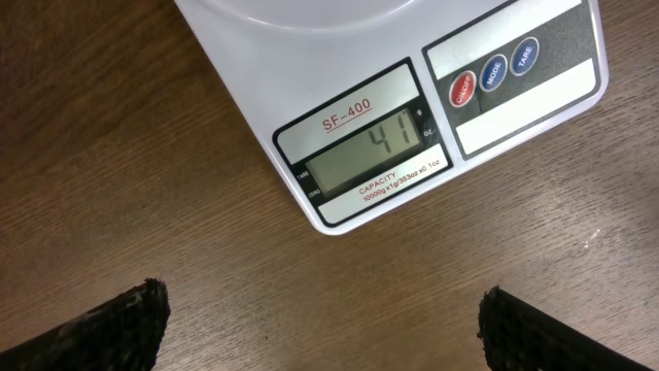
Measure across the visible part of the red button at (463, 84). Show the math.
Physical span ≈ 1.6 cm
Edges: (456, 107), (468, 71)
Span in pixels = √((468 - 456)² + (107 - 71)²) = 38 px
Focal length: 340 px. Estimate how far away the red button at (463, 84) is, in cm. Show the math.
Depth = focal length × physical span / span in pixels = 340 × 1.6 / 38 = 14.3 cm
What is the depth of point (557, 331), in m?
0.069
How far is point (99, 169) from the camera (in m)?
0.173
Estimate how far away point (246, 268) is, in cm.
19.1
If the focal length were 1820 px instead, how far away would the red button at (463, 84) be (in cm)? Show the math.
Depth = focal length × physical span / span in pixels = 1820 × 1.6 / 38 = 76.6 cm
